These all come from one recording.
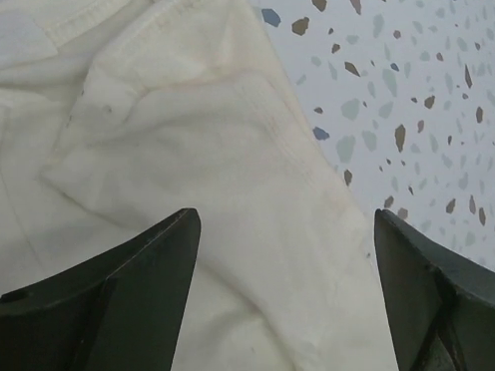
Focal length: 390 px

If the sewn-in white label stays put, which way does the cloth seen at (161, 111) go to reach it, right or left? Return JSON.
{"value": "left"}
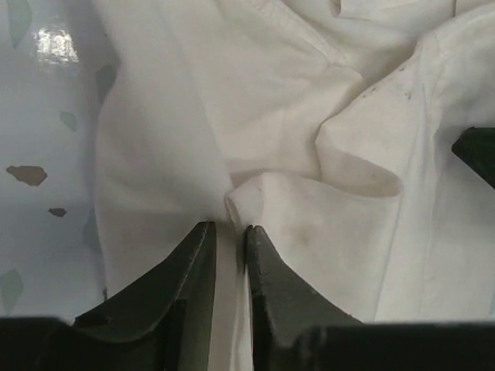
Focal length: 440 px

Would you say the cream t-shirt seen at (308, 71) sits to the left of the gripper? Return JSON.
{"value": false}
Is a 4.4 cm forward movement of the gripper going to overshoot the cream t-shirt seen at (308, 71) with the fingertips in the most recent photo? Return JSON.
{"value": false}
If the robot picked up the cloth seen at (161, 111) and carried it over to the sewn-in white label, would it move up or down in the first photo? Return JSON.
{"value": "up"}
